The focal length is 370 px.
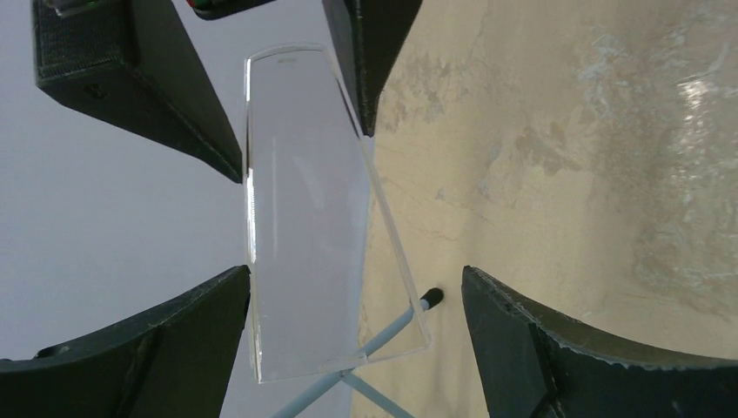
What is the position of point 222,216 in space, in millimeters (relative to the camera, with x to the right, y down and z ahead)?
(-227, 6, 554)

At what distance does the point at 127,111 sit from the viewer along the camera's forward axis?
10.4 centimetres

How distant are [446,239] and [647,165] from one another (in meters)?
0.226

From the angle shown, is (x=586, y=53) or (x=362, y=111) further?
(x=586, y=53)

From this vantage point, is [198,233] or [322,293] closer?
[322,293]

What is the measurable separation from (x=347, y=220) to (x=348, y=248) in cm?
1.1

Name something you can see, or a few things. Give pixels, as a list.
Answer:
- clear plastic cover (305, 200)

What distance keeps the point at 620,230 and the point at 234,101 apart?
50.2cm

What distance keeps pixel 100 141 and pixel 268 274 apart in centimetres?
46.3

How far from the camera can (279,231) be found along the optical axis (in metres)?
0.145

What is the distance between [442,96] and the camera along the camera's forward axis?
1.536ft

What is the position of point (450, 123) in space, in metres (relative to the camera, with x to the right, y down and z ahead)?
(0.092, -0.108, 0.455)

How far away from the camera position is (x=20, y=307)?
45.3 cm

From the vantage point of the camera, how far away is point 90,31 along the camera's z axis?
0.297ft

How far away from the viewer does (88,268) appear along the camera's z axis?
1.583ft

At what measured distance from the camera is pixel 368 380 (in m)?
0.597

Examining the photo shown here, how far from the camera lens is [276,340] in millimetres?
148

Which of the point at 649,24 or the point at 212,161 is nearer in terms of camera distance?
the point at 212,161
